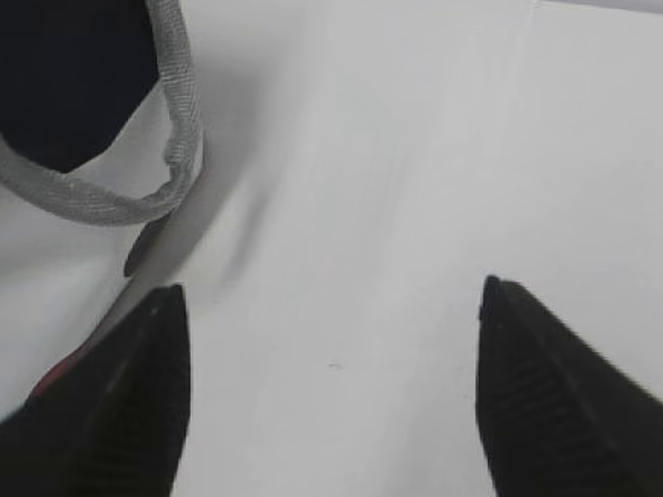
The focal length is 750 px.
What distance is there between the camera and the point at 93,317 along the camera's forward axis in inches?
14.87

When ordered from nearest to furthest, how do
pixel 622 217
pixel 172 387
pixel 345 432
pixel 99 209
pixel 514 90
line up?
pixel 172 387 → pixel 99 209 → pixel 345 432 → pixel 622 217 → pixel 514 90

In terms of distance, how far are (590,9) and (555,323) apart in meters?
0.499

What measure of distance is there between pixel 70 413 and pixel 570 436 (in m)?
0.054

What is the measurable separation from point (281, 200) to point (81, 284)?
0.132 metres

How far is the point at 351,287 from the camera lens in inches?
15.75

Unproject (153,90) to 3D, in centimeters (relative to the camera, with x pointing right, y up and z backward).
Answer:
(-8.4, 7.5, -35.0)

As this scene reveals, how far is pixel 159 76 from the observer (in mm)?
352

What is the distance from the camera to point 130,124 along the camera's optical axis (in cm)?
33.7

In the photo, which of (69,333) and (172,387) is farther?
(69,333)

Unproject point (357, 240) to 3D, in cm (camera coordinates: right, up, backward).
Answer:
(1.5, 0.5, -42.0)

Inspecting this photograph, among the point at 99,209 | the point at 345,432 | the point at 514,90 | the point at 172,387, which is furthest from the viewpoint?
the point at 514,90

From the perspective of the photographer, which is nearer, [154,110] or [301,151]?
[154,110]

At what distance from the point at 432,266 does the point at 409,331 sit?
1.69 inches

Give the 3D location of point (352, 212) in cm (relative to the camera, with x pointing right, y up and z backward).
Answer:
(1.2, 2.1, -43.3)

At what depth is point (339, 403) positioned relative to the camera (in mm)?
359

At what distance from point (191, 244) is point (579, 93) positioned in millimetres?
266

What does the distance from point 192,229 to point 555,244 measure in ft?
0.669

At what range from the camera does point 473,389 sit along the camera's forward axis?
0.357m

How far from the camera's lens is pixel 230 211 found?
44.2 cm

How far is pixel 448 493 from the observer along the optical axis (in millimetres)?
328

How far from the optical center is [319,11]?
0.569 meters

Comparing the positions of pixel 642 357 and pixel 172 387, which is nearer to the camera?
pixel 172 387
